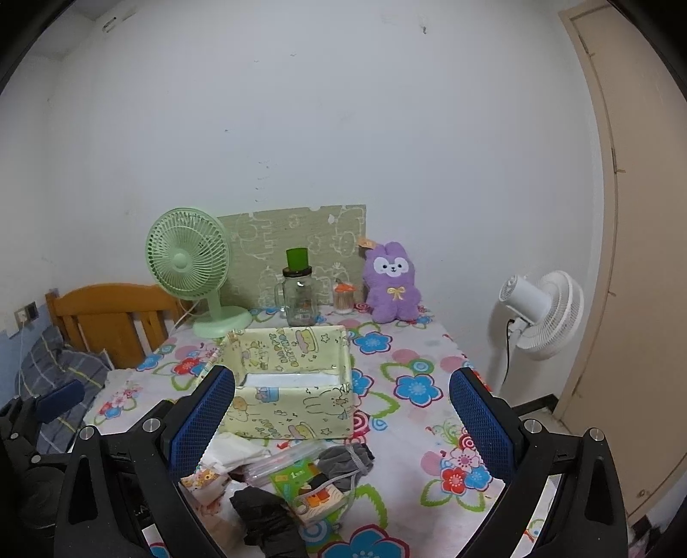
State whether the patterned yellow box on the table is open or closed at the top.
The yellow box is open at the top.
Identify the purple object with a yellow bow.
It is a purple plush toy with a white face.
distance from the white wall at 344,129 to the spot at pixel 267,239? Give it in cm.
It comes to 38.0 cm.
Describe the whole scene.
A table with a colourful floral cover stands against a pale wall, holding a green fan, a glass jar with a green lid, a purple plush toy, a yellow patterned box and a pile of small items. A white fan is to the right near a beige door, and a wooden headboard and checked fabric are on the left. Dark gripper fingers with blue pads reach in from the bottom of the view.
